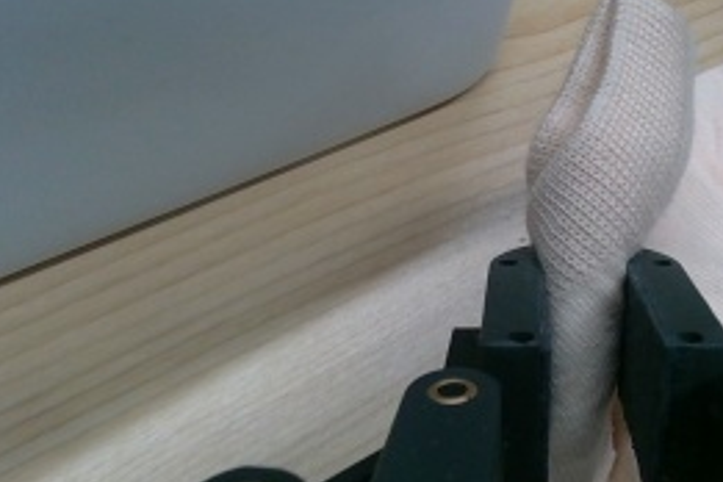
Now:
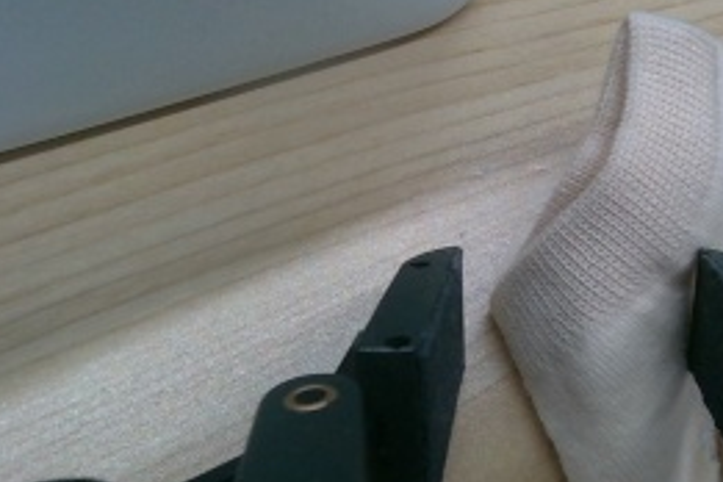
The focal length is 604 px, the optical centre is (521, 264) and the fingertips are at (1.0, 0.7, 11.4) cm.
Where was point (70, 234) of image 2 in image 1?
[203, 279]
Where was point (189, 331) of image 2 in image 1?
[300, 348]
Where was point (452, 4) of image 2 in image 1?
[476, 71]
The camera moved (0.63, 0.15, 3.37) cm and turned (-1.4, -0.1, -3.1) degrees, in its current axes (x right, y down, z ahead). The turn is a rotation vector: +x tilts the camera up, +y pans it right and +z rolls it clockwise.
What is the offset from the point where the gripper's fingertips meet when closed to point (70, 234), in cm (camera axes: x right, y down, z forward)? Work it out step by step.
In image 1: (203, 279)
Lens distortion: small
Corrected for the turn = (203, 279) rotated by (1.4, 0.1, 3.1) degrees = (204, 247)
Disparity in x = 204 - 70 = 134 px
Pixels from centre = 204 - 521 = -317 px
Depth = (focal length * move right - pixels from centre * move ahead) / disparity = (604 * 0.63 - (-317) * 3.37) / 134 = (380.52 - (-1068.29)) / 134 = 1448.81 / 134 = 10.8 cm
Right of the camera = (x - centre x) * depth / focal length = (70 - 521) * 10.8 / 604 = -8.1 cm
Down from the camera = (y - centre y) * depth / focal length = (234 - 264) * 10.8 / 604 = -0.5 cm
From the fingertips = (right, down, depth) - fingertips = (-8.1, -0.5, 10.8) - (1.0, 0.7, 11.4) = (-9.1, -1.2, -0.6) cm
Would the fingertips close on that exact spot? no
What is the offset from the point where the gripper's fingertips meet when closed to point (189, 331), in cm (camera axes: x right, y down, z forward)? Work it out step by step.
In image 1: (300, 348)
Lens distortion: small
Corrected for the turn = (300, 348) rotated by (1.4, 0.1, 3.1) degrees = (298, 321)
Disparity in x = 298 - 189 = 109 px
Pixels from centre = 298 - 521 = -223 px
Depth = (focal length * move right - pixels from centre * move ahead) / disparity = (604 * 0.63 - (-223) * 3.37) / 109 = (380.52 - (-751.51)) / 109 = 1132.03 / 109 = 10.4 cm
Right of the camera = (x - centre x) * depth / focal length = (189 - 521) * 10.4 / 604 = -5.7 cm
Down from the camera = (y - centre y) * depth / focal length = (331 - 264) * 10.4 / 604 = 1.2 cm
From the fingertips = (right, down, depth) - fingertips = (-5.7, 1.2, 10.4) - (1.0, 0.7, 11.4) = (-6.7, 0.5, -1.0) cm
Would the fingertips close on that exact spot? no
